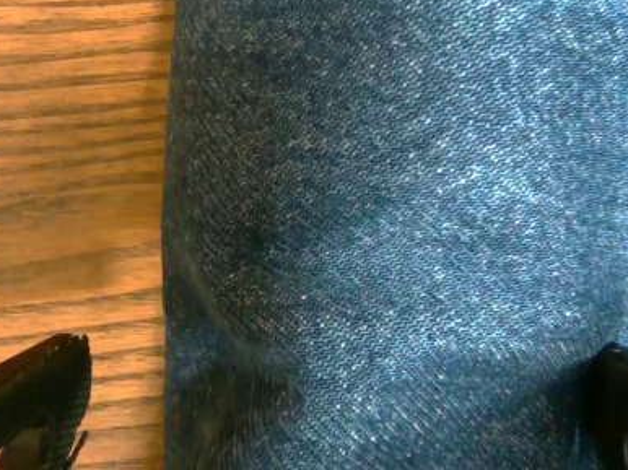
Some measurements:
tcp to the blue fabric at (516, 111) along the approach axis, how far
0.5 in along the approach axis.
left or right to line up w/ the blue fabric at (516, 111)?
From what I can see, right.
